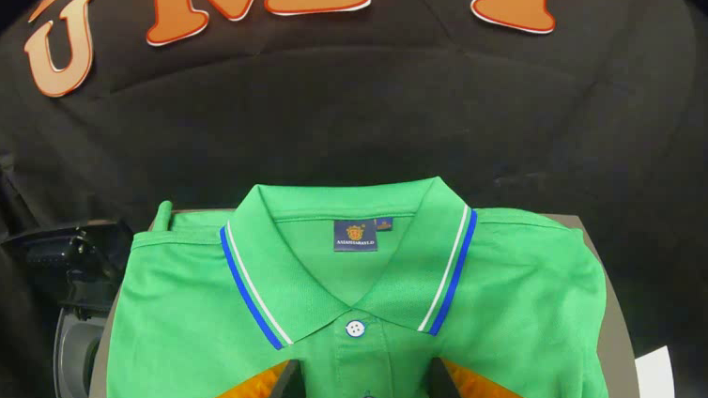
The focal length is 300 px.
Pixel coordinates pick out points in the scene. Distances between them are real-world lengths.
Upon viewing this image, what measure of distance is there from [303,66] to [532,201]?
0.727m

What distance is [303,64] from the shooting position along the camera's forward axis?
0.503 metres

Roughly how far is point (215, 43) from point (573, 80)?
749 millimetres

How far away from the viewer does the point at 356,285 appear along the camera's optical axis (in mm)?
168

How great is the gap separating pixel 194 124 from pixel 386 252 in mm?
576

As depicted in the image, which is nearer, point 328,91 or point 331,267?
point 331,267

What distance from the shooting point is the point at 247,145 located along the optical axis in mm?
627

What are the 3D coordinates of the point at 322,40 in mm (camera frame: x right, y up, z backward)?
(-58, 331, -471)

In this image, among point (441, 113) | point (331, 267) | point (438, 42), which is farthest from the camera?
point (441, 113)

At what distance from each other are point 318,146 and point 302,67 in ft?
0.679

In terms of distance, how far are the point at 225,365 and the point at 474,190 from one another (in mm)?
742

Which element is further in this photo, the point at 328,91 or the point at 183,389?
the point at 328,91

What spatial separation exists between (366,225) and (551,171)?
2.423 feet

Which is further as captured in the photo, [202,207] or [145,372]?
[202,207]

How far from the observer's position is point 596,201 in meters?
0.776

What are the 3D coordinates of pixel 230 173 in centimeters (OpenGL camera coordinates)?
(-29.1, 7.8, -67.7)

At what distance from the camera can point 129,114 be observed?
0.515 metres

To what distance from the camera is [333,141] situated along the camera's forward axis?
634mm

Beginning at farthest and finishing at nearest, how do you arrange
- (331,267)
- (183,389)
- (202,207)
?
(202,207)
(331,267)
(183,389)

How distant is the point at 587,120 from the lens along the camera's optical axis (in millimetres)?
580

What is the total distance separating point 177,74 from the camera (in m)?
0.477

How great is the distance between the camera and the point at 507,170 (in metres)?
0.702

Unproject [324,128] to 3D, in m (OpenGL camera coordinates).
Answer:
(-0.061, 0.170, -0.611)
